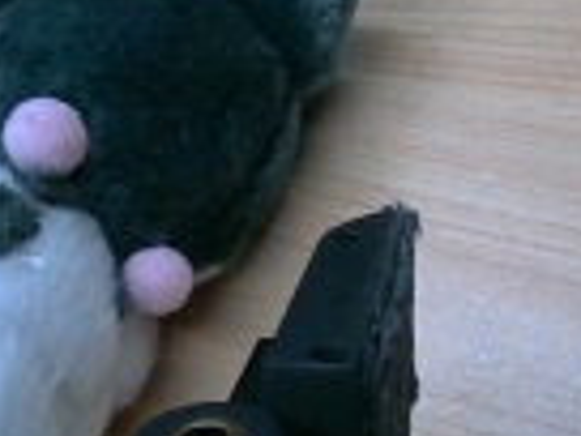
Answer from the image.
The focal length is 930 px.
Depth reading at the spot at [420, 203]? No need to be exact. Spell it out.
Six inches.
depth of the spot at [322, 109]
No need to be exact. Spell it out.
Seven inches.
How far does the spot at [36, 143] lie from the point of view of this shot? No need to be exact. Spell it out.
Five inches.
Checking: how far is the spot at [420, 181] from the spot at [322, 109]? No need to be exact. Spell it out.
One inch.
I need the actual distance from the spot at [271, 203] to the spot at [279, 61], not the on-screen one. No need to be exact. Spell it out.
One inch.
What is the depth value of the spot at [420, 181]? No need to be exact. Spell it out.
Six inches.
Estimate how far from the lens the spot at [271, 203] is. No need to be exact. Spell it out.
Six inches.
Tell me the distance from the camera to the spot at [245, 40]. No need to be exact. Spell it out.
Six inches.
